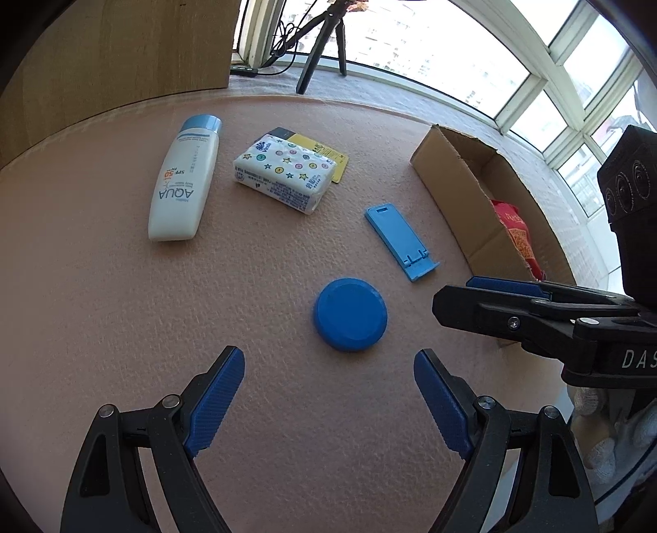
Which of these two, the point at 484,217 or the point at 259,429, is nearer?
the point at 259,429

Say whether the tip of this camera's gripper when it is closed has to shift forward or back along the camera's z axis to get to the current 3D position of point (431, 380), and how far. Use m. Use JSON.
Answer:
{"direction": "back", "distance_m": 0.041}

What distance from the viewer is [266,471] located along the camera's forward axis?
0.11 metres

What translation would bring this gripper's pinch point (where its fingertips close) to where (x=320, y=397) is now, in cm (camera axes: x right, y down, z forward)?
(-0.6, 3.7, 1.3)

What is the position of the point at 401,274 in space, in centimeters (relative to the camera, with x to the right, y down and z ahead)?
(5.9, -0.4, 20.3)

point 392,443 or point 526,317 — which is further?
point 392,443

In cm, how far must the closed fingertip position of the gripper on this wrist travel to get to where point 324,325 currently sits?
2.4

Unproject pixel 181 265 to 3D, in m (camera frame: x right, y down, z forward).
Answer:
(-0.102, -0.009, 0.152)

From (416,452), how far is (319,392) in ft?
0.28

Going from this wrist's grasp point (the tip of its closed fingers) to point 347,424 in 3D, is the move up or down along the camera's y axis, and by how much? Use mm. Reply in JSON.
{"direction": "down", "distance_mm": 57}

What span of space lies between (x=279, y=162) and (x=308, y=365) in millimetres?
152

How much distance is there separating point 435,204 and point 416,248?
0.09 metres

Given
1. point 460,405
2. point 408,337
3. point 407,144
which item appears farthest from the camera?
point 407,144

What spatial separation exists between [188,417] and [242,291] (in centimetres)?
10.4

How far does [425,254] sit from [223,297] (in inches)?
6.72

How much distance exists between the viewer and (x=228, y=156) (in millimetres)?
207

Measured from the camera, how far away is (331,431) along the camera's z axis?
0.14m

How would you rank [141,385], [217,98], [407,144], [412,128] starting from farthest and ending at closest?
[412,128]
[407,144]
[217,98]
[141,385]

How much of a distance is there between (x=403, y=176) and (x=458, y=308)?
0.722 ft

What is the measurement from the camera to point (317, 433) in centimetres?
13.2

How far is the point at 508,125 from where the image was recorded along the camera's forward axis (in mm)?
652

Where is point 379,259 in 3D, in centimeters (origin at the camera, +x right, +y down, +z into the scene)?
(4.0, -1.6, 20.3)

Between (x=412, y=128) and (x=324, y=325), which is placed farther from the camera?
(x=412, y=128)

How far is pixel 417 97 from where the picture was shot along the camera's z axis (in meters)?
0.49

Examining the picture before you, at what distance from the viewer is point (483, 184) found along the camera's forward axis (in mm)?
332

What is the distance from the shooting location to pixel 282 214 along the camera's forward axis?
194 millimetres

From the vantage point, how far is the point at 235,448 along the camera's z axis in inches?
4.50
